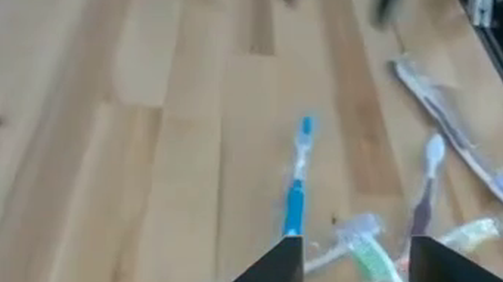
Where does the toothbrush seen at column 306, row 138 sit laterally compared with the fingertips, in centimeters? A rough figure will do. Digits only. Positive means right. -> -2
Given the gripper's current pointing direction, how far ahead of the fingertips is the toothbrush seen at column 306, row 138, in centimeters? A rough figure will do. Digits only. -> 25
